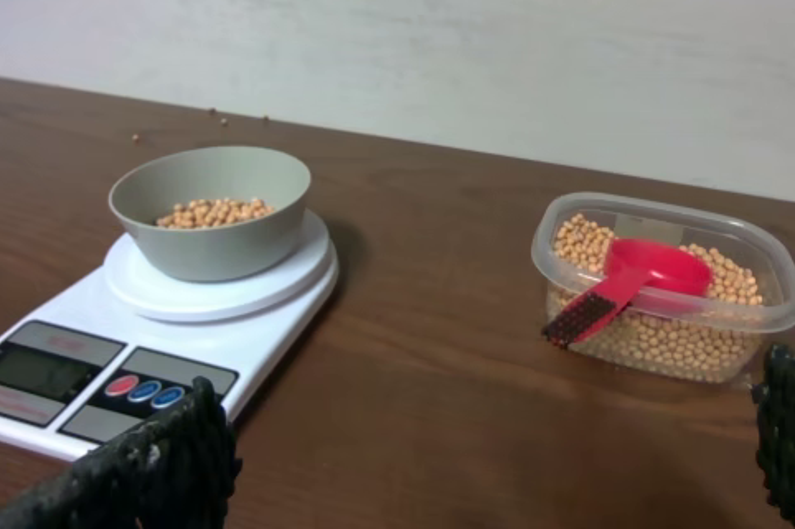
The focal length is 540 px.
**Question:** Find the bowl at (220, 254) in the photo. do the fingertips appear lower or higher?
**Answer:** Lower

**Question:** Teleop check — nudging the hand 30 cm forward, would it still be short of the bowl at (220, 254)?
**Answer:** No

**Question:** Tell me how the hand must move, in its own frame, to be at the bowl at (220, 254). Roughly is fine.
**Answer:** 15 cm left, 7 cm down, 21 cm forward

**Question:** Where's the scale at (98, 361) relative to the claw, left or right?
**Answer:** Left

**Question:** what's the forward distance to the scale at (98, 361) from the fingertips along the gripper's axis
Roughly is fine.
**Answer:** ~16 cm

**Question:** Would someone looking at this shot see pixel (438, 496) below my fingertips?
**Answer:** Yes

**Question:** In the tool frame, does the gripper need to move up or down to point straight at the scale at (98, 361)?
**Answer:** Down

